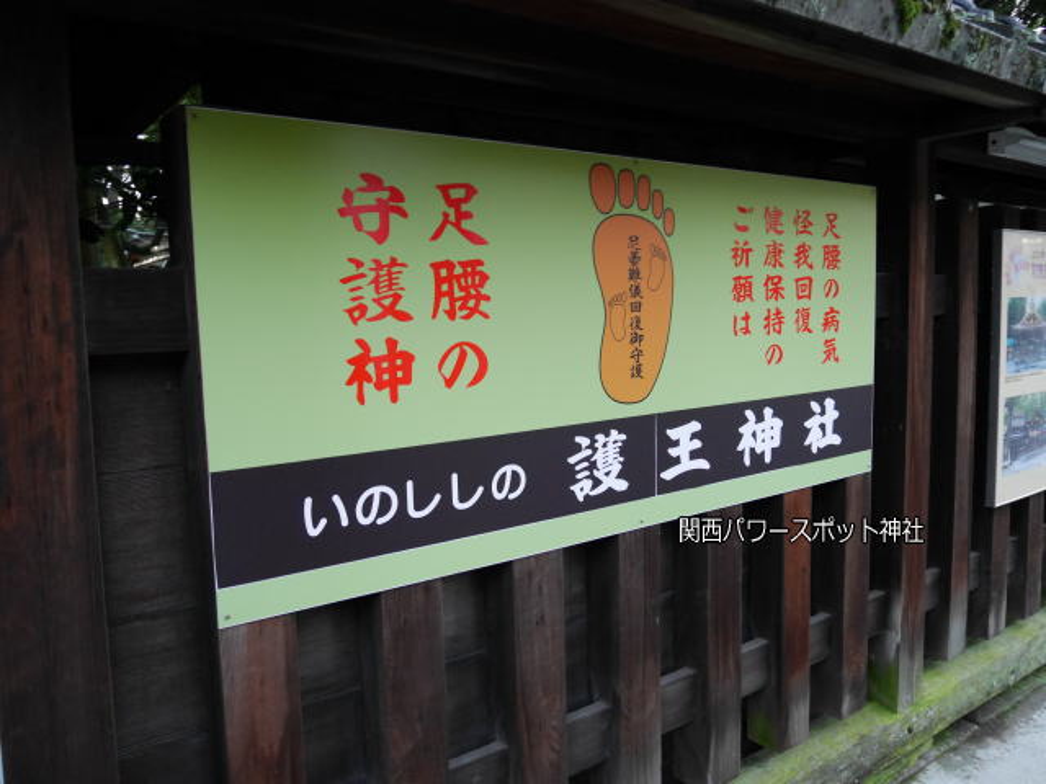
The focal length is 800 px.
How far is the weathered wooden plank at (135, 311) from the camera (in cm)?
179.0
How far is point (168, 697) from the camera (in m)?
1.943
